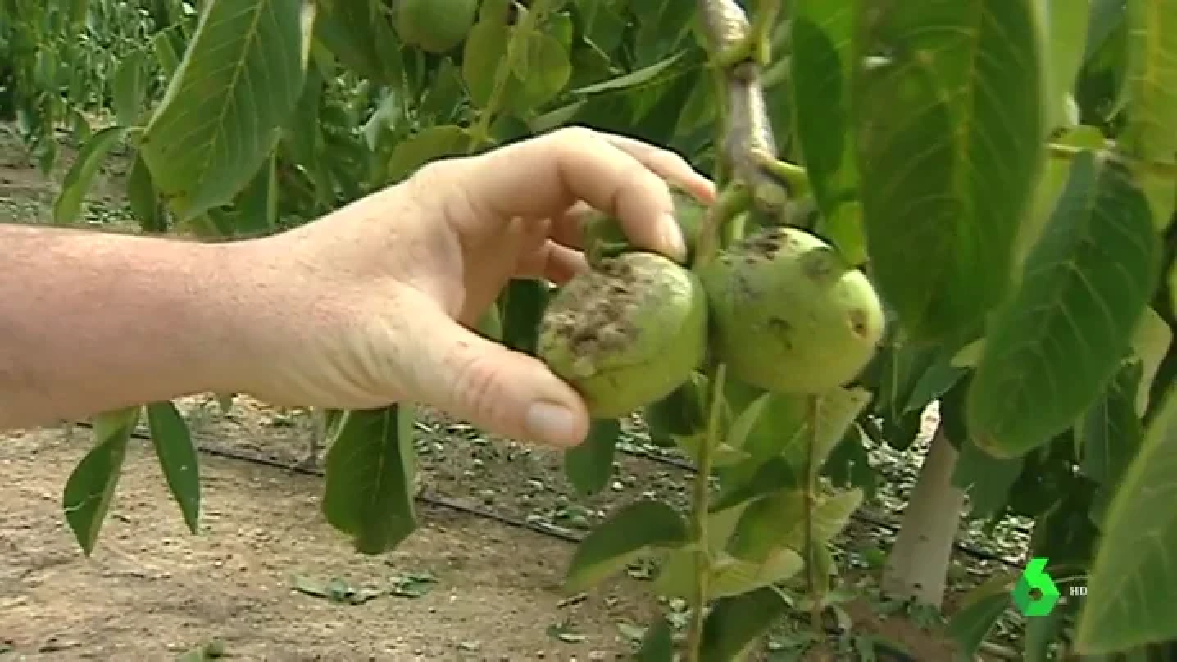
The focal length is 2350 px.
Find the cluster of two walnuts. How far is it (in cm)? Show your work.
Pixel: (710, 312)
Edges: (540, 331), (881, 305)
Apparent span = √((881 − 540)² + (331 − 305)²) = 342 px
Physical span ≈ 9.1 cm
Depth = focal length × physical span / apparent span = 2350 × 9.1 / 342 = 62.5 cm
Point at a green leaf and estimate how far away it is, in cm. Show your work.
Pixel: (1066, 313)
Edges: (1000, 454), (1128, 176)
Apparent span = √((1128 − 1000)² + (454 − 176)²) = 306 px
Physical span ≈ 8.2 cm
Depth = focal length × physical span / apparent span = 2350 × 8.2 / 306 = 63.0 cm
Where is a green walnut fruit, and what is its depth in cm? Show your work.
Pixel: (790, 312)
Edges: (707, 264), (869, 359)
Apparent span = √((869 − 707)² + (359 − 264)²) = 188 px
Physical span ≈ 5.0 cm
Depth = focal length × physical span / apparent span = 2350 × 5.0 / 188 = 62.5 cm
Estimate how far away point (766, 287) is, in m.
0.616
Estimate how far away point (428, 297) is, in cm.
72.7
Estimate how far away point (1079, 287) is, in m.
0.634
